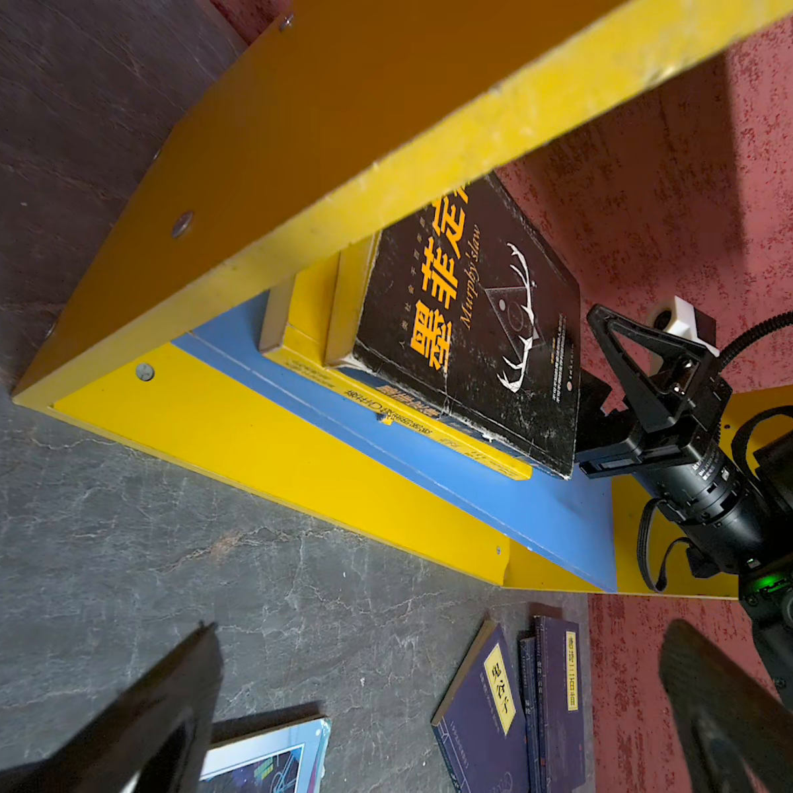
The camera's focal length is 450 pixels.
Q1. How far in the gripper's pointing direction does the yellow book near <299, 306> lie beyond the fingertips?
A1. 9.7 cm

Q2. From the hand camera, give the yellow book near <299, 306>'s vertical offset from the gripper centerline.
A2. Up 4.1 cm

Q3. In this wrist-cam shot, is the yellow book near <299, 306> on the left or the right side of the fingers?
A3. Left

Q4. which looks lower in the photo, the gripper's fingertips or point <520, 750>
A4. Point <520, 750>

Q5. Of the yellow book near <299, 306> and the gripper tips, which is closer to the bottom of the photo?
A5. The gripper tips

